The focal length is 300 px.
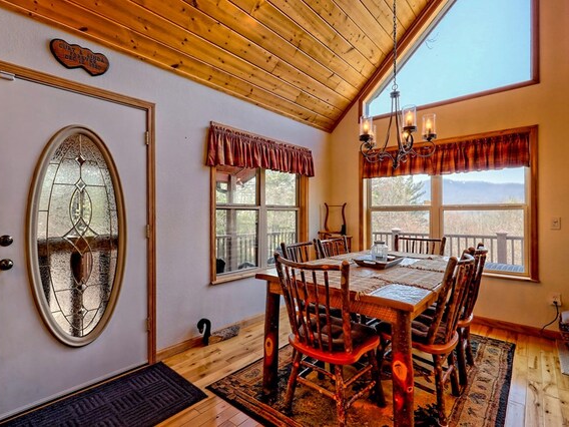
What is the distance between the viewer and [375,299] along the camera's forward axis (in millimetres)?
1583

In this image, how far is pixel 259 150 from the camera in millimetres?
3424

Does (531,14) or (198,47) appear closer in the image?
(198,47)

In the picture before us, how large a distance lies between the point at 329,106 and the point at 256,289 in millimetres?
2652

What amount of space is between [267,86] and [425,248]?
2.52 m

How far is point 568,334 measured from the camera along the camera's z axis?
2626 mm

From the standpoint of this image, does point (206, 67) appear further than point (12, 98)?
Yes

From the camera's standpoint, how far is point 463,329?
2.28 m

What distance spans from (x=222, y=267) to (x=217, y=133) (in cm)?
140

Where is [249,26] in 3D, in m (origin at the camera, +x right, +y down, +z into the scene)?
(-0.31, -1.69, 2.66)

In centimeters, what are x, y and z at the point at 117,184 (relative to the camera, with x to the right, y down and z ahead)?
(-130, -22, 228)

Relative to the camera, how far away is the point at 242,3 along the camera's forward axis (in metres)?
2.46

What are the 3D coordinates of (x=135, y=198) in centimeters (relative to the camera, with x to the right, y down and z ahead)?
(-121, -12, 239)

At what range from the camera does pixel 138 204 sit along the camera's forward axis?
2409 mm

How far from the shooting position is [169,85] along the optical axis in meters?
2.61

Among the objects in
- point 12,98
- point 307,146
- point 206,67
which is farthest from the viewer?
point 307,146

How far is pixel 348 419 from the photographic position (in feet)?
5.94

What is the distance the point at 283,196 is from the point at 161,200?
1822mm

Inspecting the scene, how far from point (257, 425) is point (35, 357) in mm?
1497

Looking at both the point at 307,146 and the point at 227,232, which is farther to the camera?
the point at 307,146

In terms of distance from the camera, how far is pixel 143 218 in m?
2.44

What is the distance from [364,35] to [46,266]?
12.4 feet

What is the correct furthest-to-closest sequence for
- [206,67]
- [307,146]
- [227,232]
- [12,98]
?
[307,146] → [227,232] → [206,67] → [12,98]
